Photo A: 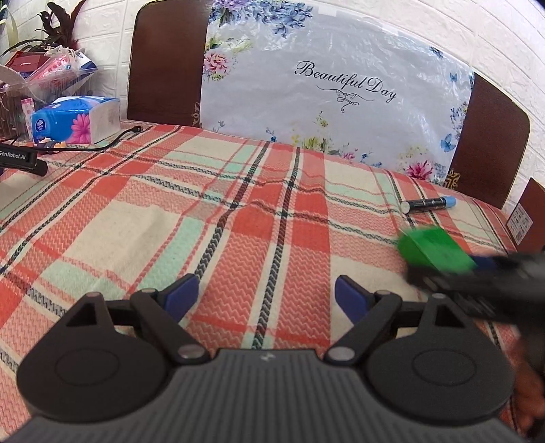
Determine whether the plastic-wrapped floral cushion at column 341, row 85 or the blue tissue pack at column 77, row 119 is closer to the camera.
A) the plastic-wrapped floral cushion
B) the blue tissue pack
B) the blue tissue pack
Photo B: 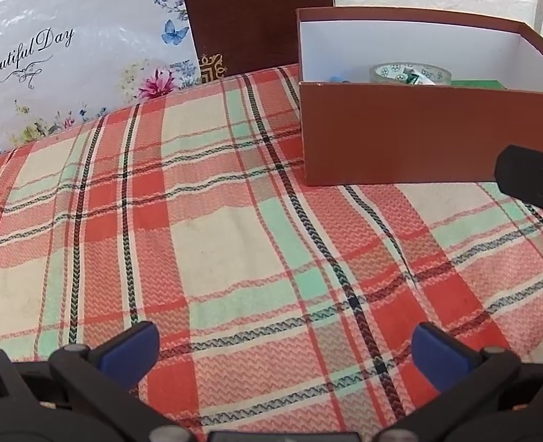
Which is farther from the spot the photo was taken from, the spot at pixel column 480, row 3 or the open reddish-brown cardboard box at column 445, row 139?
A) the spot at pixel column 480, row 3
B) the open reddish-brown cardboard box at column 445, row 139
A) the spot at pixel column 480, row 3
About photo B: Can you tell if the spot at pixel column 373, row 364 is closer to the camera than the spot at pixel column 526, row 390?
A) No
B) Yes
A) No
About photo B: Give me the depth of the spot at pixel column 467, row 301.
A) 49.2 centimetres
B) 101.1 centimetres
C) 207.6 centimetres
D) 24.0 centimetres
D) 24.0 centimetres
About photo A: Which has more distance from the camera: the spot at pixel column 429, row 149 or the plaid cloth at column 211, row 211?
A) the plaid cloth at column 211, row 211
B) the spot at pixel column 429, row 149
B) the spot at pixel column 429, row 149
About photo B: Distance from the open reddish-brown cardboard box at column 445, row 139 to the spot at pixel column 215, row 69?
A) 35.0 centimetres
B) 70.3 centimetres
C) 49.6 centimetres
A) 35.0 centimetres
